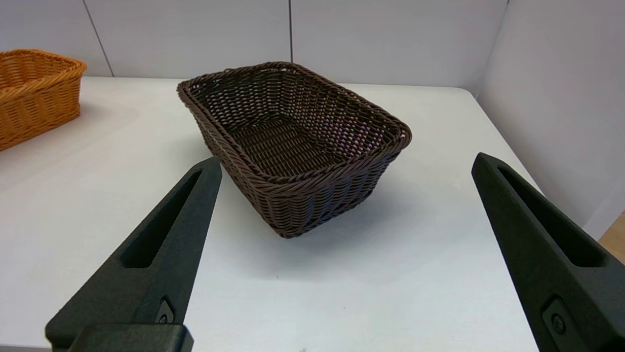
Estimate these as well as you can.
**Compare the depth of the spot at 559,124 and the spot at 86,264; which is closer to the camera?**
The spot at 86,264.

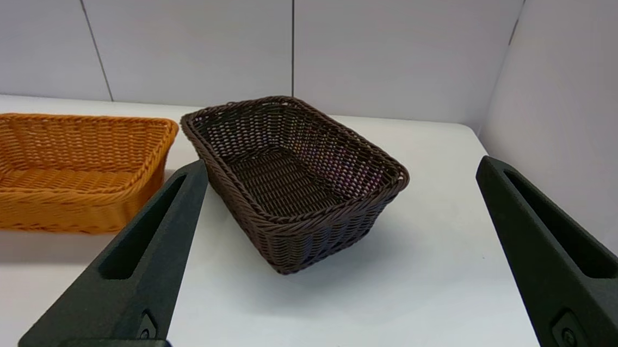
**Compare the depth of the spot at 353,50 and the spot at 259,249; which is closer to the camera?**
The spot at 259,249.

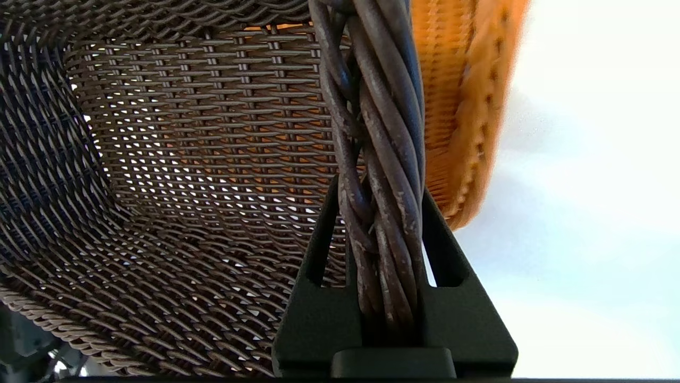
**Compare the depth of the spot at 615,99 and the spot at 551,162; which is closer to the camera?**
The spot at 615,99.

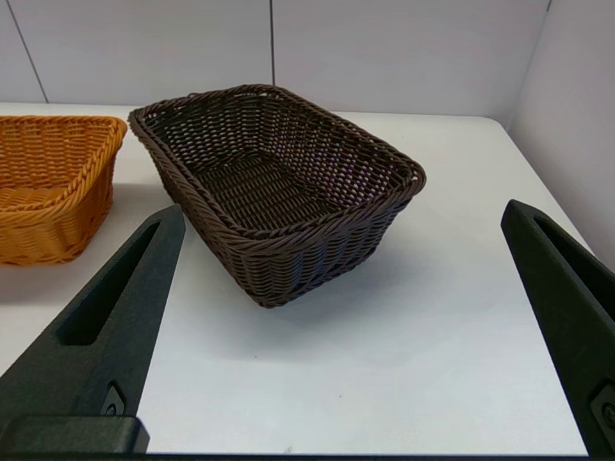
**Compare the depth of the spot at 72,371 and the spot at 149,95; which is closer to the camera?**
The spot at 72,371.

